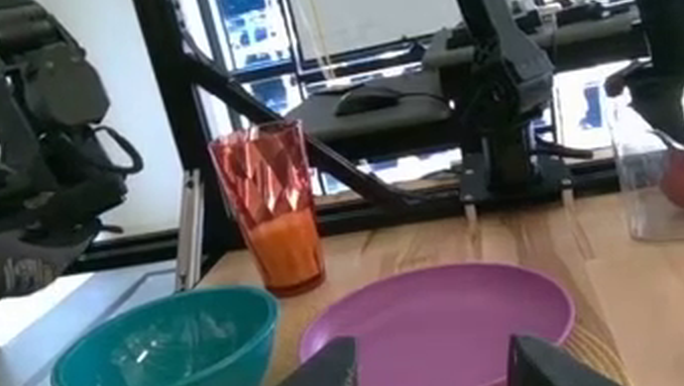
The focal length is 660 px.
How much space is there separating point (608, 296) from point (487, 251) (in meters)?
0.156

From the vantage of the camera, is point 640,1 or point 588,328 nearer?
point 588,328

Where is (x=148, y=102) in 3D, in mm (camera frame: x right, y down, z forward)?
(-928, -430, 3268)

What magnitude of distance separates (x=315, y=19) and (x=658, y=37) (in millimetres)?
2954

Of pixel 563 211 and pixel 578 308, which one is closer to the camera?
pixel 578 308

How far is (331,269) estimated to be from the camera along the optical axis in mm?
686

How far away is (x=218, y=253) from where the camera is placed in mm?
818

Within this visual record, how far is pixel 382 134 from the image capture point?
110.5 cm

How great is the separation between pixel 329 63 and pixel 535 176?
2812 mm

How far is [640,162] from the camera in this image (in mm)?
591

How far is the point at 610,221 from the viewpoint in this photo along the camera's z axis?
2.121 ft

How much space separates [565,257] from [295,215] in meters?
0.253

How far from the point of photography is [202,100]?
2.535 ft

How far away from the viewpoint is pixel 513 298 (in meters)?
0.489

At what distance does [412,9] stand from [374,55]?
294mm

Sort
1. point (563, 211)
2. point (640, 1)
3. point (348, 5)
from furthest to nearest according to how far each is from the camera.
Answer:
point (348, 5) → point (563, 211) → point (640, 1)

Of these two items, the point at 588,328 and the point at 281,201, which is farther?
the point at 281,201

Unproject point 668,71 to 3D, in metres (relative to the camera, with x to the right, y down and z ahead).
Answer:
(0.289, -0.107, 0.577)

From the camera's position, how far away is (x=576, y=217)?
0.678 metres

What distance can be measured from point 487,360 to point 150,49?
52.2 centimetres

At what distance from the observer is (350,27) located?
3.358 metres

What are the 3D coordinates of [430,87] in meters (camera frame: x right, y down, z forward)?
(0.163, -0.188, 1.206)

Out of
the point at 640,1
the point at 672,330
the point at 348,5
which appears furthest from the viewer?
the point at 348,5
